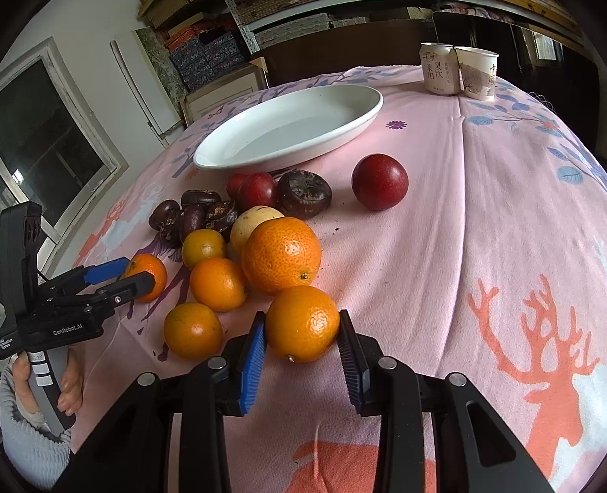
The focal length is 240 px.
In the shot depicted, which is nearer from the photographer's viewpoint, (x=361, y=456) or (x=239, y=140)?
(x=361, y=456)

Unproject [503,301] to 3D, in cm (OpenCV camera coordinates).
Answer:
(10.9, 2.9, 9.5)

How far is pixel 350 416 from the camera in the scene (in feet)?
0.29

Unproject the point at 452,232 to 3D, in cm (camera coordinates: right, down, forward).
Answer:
(9.7, -1.0, 13.5)

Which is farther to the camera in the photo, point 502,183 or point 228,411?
point 502,183

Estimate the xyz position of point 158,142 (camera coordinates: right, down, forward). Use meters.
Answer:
(-0.917, -0.677, 1.231)

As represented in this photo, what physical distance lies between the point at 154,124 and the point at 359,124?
1539 mm

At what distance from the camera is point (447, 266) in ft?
0.40

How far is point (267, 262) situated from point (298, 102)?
34.7 centimetres

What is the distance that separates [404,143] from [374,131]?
47mm

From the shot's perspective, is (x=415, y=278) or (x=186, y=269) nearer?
(x=415, y=278)

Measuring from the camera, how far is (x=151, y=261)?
0.599 feet

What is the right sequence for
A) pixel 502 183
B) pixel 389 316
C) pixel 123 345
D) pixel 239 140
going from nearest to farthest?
pixel 389 316 < pixel 502 183 < pixel 123 345 < pixel 239 140

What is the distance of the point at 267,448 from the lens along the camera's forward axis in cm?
8.8

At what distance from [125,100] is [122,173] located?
46.5cm

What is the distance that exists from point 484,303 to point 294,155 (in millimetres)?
182

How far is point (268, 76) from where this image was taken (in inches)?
41.33

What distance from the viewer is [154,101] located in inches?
43.83

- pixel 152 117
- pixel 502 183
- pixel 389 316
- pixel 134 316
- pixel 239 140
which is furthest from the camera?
pixel 152 117

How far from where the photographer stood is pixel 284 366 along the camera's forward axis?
0.386ft

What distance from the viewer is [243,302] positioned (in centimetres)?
15.0

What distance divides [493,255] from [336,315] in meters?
0.10

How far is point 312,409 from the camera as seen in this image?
9.8 centimetres
